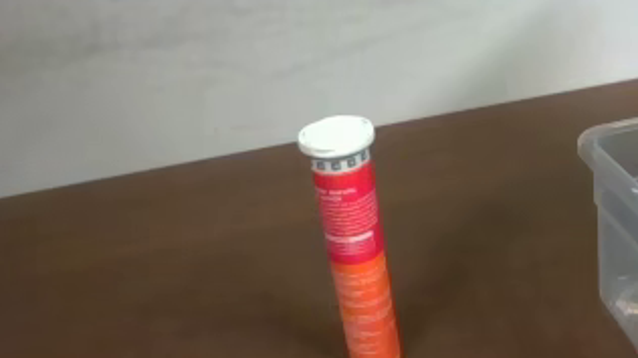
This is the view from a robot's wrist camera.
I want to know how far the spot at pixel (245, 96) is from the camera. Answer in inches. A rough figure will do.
25 inches
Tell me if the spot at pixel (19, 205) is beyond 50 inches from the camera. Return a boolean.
false
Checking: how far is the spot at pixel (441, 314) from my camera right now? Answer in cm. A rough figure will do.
38 centimeters
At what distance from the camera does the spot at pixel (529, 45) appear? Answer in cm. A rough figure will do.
62 centimeters
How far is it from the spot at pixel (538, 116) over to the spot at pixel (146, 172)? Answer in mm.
372 millimeters
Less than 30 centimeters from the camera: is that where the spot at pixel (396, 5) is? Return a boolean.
false
